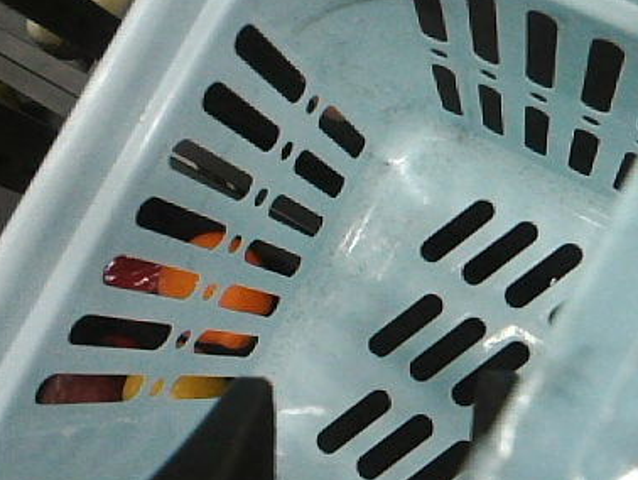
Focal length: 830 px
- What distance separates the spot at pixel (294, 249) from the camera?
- about 301 mm
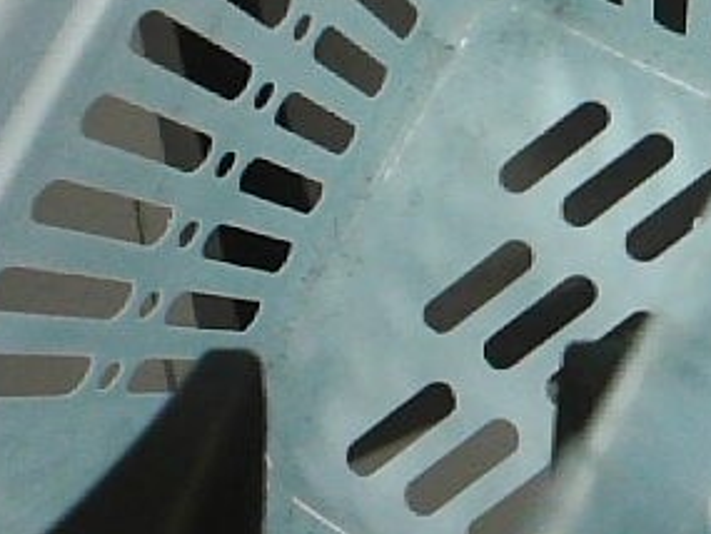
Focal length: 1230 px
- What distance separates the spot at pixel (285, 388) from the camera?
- about 332 mm
